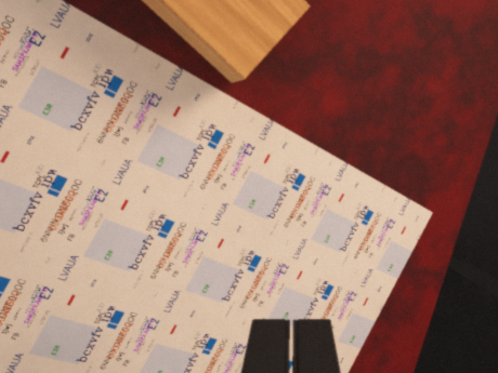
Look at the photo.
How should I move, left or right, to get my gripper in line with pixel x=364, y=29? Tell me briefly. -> Pixel x=364, y=29 lies to the gripper's right.
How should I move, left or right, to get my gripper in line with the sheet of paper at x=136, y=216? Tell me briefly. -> The sheet of paper lies to the gripper's left.
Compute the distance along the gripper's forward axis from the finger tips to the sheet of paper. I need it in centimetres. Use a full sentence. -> The along-axis distance from the fingertips to the sheet of paper works out to 7.6 cm.
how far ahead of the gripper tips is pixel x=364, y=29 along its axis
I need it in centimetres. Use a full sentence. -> The approach-axis offset between the TCP and pixel x=364, y=29 is 13.8 cm.
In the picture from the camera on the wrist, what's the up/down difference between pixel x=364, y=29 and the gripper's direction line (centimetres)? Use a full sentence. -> In the gripper frame, the vertical correction needed to align with pixel x=364, y=29 is 7.4 cm up.
